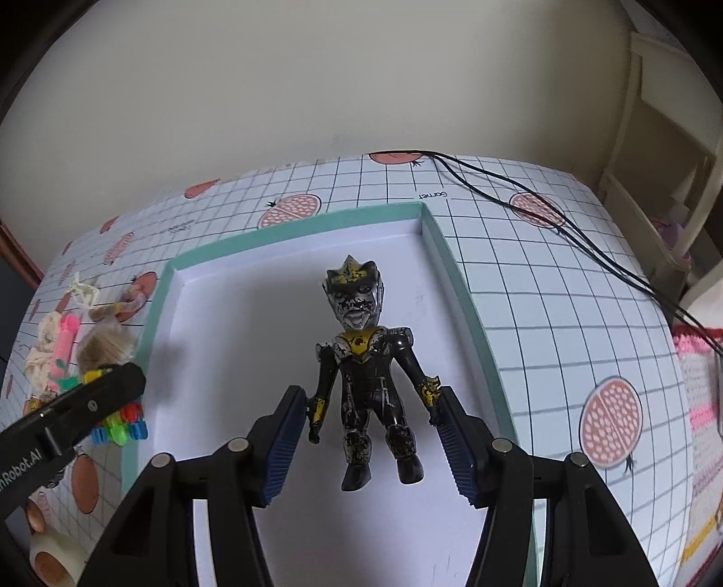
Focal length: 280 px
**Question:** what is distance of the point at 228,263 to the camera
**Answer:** 217 millimeters, roughly.

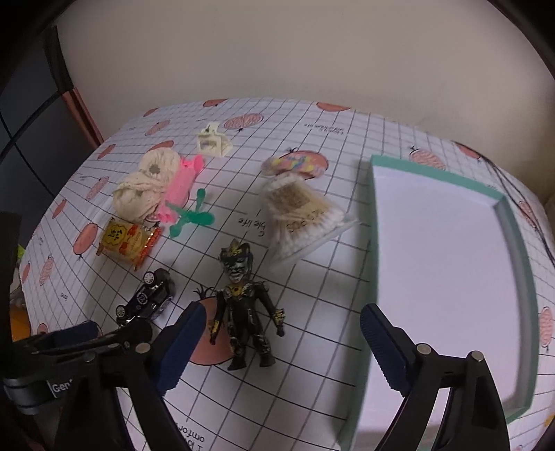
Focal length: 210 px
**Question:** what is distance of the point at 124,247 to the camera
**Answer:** 192 millimeters, roughly.

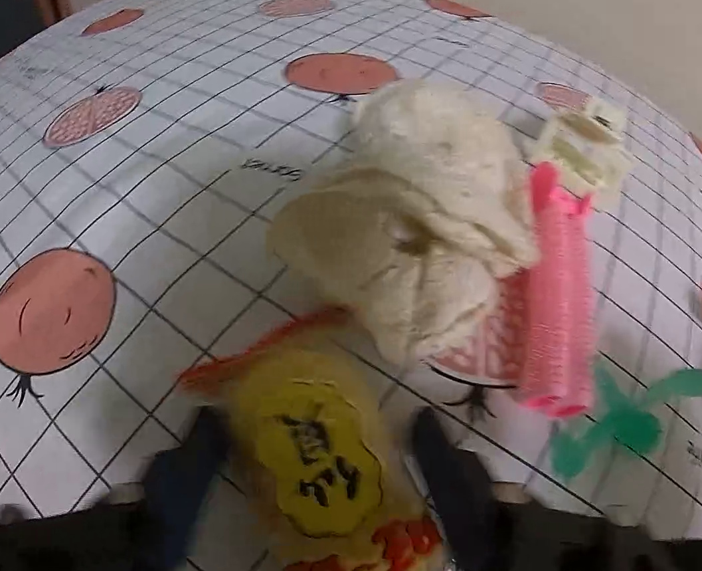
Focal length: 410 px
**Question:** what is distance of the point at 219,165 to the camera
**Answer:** 184 millimeters, roughly.

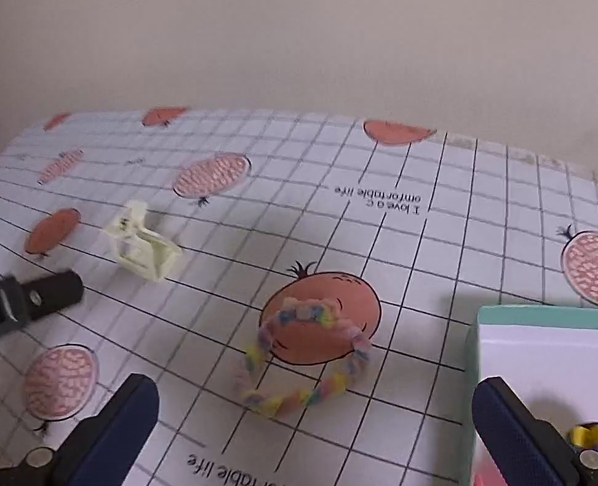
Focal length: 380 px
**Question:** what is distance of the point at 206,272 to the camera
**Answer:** 255 millimeters, roughly.

